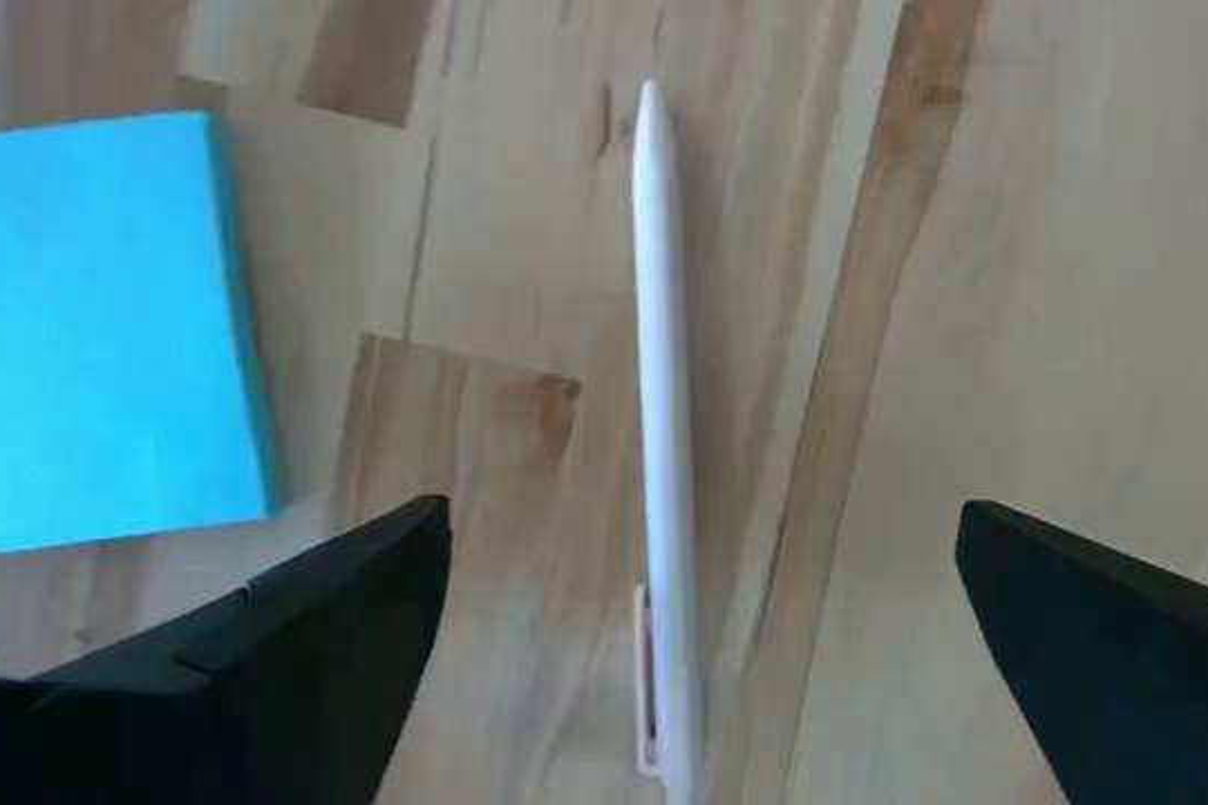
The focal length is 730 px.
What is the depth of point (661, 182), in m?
0.135
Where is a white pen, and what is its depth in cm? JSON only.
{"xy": [663, 425], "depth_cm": 13.8}
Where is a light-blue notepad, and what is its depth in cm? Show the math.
Location: (88, 336)
Edges: (64, 126), (109, 537)
Apparent span = sqrt((109 - 64)^2 + (537 - 126)^2) = 413 px
Real span: about 7.3 cm
Distance from the camera = focal length * real span / apparent span = 730 * 7.3 / 413 = 12.9 cm
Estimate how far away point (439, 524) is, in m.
0.099
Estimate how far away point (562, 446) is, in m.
0.140
